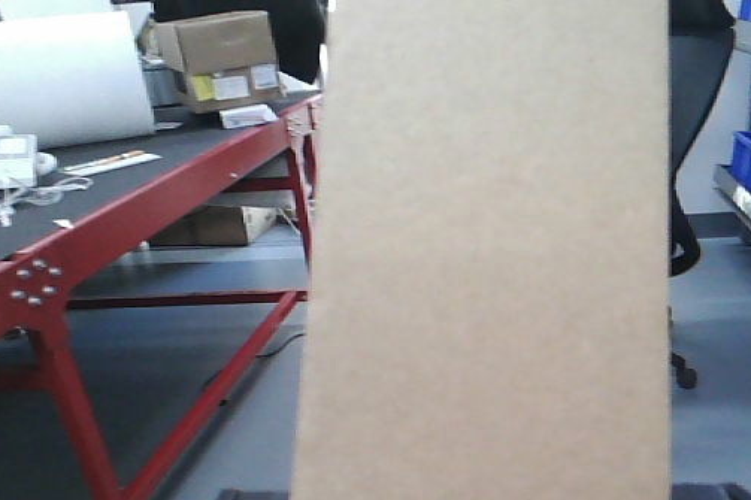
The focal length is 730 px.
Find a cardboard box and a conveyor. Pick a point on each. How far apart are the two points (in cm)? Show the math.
Cardboard box: pixel (485, 344), depth ≈ 8.9 cm
Conveyor: pixel (129, 185), depth ≈ 161.6 cm
Offset across the image ≈ 81.3 cm
Depth offset = 161.6 − 8.9 = 152.7 cm
Total distance = √(offset across the image² + depth offset²) = √(81.3² + 152.7²) = 173.0 cm
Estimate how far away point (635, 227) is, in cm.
9.2
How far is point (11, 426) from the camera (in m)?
2.243
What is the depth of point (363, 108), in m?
0.095
